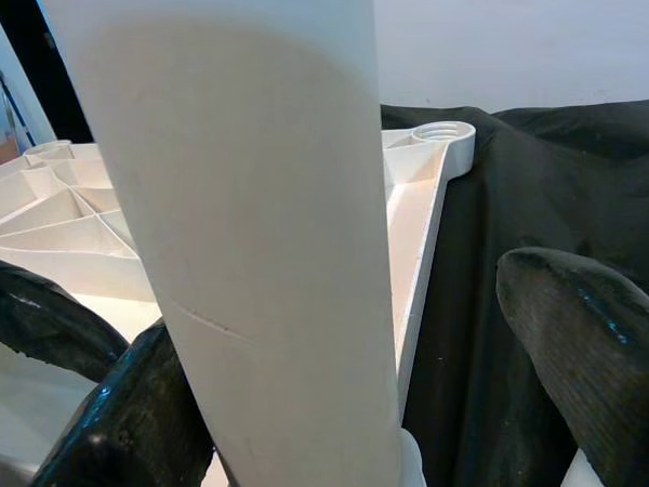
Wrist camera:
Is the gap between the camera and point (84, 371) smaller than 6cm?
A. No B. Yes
A.
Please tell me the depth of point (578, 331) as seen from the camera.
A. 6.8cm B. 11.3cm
A.
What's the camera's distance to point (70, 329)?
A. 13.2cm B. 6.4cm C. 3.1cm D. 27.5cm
A.
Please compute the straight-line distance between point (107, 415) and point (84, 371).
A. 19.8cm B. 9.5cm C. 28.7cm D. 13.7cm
B.
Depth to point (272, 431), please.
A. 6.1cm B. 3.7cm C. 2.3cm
A.
